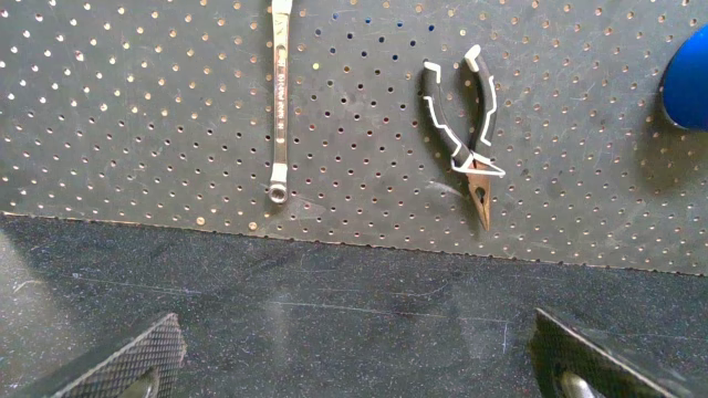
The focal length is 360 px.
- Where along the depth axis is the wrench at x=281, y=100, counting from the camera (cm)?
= 29.8
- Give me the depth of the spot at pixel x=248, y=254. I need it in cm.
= 33.8
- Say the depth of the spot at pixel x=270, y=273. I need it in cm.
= 32.0
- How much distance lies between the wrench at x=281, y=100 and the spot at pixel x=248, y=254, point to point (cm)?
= 14.6
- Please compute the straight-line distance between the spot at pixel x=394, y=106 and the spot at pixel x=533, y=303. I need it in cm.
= 21.5
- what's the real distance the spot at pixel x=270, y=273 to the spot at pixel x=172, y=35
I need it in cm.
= 21.2
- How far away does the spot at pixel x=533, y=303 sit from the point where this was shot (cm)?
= 32.0
